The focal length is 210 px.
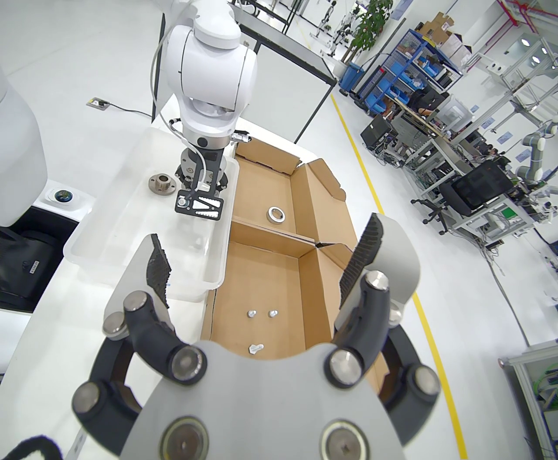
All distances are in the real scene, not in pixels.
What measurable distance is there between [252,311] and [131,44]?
296.0 cm

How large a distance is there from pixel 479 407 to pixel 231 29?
269.3cm

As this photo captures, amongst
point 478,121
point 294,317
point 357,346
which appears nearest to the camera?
point 357,346

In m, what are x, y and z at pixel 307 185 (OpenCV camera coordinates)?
(0.111, -0.110, 0.630)

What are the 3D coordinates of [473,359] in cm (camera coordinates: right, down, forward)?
(186.0, 124.4, 171.8)

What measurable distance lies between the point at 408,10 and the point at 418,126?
313.9 cm

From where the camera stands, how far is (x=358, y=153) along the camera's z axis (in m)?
3.262

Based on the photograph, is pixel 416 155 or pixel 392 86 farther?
pixel 392 86

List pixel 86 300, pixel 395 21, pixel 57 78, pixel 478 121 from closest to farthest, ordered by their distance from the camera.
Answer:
pixel 86 300 → pixel 57 78 → pixel 478 121 → pixel 395 21

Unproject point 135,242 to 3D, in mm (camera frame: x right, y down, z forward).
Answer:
(-237, 37, 370)

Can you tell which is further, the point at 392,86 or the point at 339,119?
the point at 392,86

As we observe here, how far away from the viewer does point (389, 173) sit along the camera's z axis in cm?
336.1

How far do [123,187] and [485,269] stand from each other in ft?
14.670

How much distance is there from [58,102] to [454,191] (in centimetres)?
426.3

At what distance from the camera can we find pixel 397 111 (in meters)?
4.001

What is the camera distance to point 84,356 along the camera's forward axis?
0.857 feet

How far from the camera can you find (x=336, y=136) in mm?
3314

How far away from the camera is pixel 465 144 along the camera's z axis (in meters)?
3.613

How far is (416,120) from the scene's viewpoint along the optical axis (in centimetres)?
366.4

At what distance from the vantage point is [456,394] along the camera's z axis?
4.670 ft

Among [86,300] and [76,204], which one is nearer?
[86,300]

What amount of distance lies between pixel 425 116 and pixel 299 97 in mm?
4083

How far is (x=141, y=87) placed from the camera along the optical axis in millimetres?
1691
